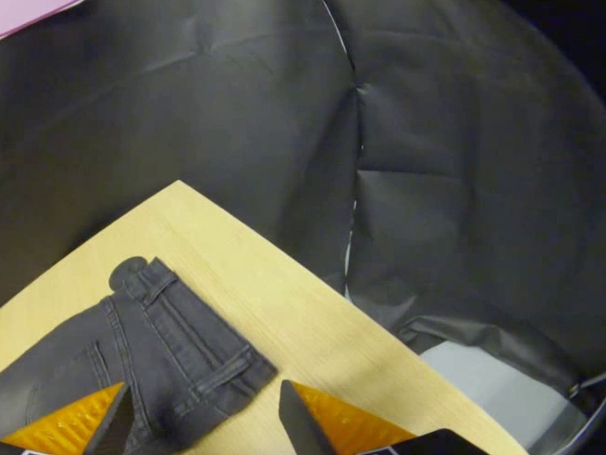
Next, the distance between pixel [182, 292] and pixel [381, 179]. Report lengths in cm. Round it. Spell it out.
fifty-eight centimetres
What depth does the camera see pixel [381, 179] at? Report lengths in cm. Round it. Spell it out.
sixty-nine centimetres
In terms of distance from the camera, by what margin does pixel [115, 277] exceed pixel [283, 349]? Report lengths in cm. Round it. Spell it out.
eight centimetres
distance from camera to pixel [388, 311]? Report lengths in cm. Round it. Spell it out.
ninety-five centimetres
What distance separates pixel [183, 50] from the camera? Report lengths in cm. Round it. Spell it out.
thirty-two centimetres
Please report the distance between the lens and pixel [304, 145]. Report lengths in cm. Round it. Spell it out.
fifty-five centimetres
